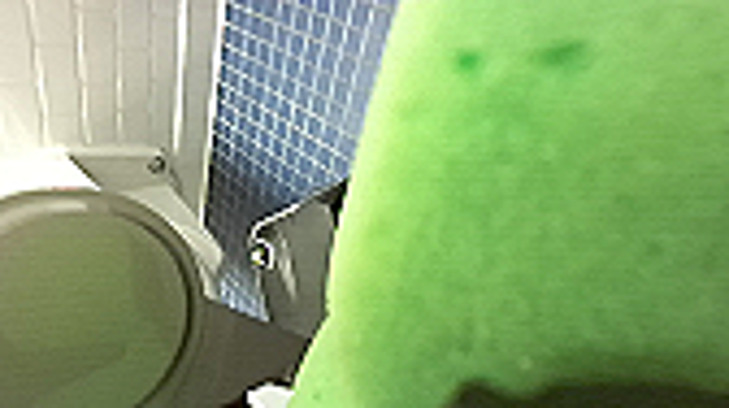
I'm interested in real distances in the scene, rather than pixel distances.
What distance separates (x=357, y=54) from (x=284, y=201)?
45.3cm

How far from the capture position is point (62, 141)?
0.896 meters

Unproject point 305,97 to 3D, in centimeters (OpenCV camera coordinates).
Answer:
(-11.5, -26.2, 90.6)

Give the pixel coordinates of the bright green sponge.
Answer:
(544, 219)

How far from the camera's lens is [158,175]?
1095 millimetres

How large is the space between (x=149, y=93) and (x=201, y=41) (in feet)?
0.648

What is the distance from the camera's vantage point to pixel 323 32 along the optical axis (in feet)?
2.697

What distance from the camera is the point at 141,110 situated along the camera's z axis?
3.268 ft

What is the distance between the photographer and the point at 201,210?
1331 millimetres

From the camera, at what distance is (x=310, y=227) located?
23.18 inches

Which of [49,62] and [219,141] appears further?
[219,141]

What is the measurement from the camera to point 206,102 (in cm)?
112.3

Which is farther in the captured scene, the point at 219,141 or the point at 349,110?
the point at 219,141

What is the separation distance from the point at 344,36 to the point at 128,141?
25.72 inches

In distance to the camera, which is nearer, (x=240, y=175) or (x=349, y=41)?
(x=349, y=41)

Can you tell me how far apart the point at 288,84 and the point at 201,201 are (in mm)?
585

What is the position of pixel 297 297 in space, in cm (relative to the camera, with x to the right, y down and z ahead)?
(-9.5, 15.0, 63.3)

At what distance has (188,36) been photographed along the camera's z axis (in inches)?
39.02
